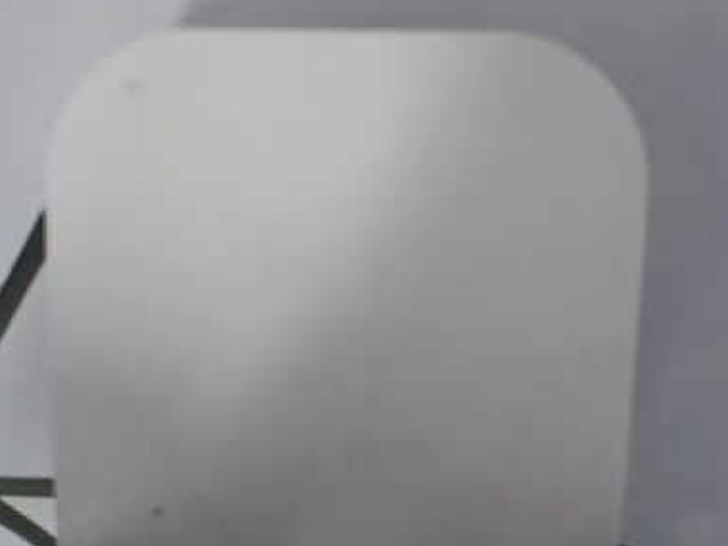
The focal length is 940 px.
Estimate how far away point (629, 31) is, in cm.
12.3
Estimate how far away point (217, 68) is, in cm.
9.2
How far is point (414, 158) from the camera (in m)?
0.09
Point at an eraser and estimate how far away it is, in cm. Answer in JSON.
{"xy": [334, 462], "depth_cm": 9.7}
